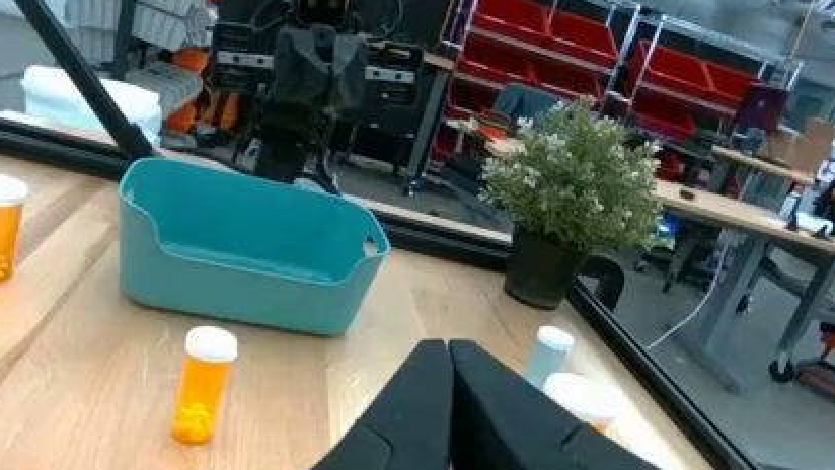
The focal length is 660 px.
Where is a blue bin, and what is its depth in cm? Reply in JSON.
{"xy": [240, 225], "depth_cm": 58.5}
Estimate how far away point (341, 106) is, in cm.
53.6
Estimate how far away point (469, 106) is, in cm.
411.6
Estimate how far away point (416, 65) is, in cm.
59.0
